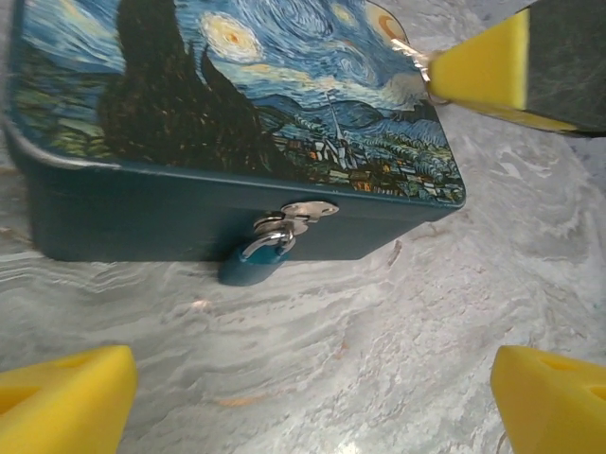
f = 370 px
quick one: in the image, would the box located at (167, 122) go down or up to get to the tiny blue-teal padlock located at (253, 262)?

down

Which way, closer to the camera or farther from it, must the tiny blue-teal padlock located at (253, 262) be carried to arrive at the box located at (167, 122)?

closer

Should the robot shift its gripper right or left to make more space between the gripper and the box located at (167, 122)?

right

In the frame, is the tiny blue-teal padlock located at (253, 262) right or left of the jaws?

left

